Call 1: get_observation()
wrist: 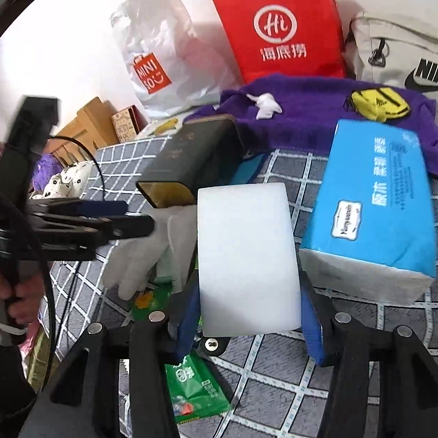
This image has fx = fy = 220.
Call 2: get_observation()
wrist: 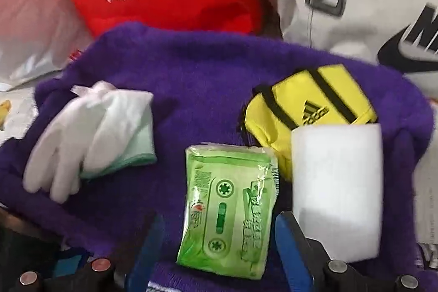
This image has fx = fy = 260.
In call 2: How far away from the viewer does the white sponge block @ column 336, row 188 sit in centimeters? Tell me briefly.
Approximately 12.6 centimetres.

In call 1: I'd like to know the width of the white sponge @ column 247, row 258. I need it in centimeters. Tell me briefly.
4.9 centimetres, roughly.

